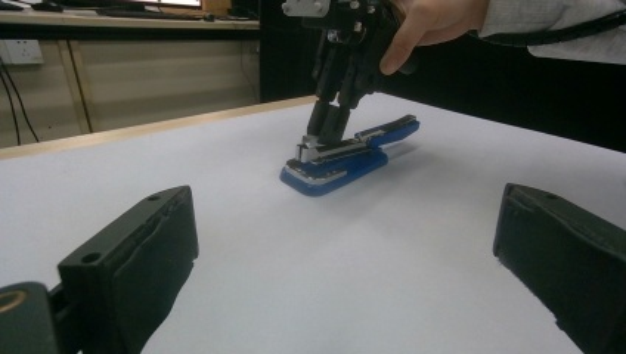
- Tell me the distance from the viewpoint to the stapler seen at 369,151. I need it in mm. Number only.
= 375
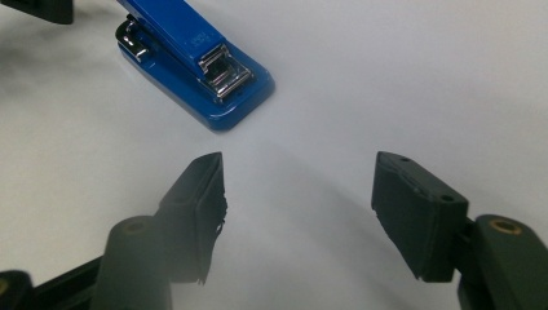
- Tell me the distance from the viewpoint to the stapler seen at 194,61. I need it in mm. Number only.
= 147
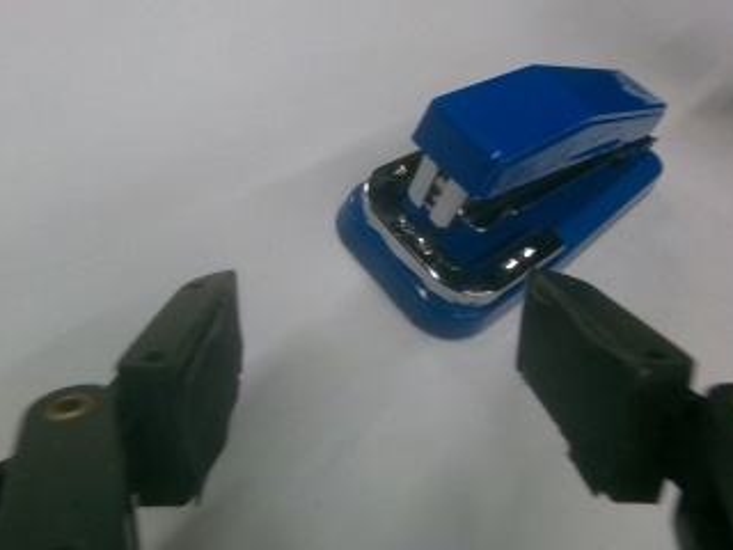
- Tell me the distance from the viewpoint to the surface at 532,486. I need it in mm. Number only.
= 127
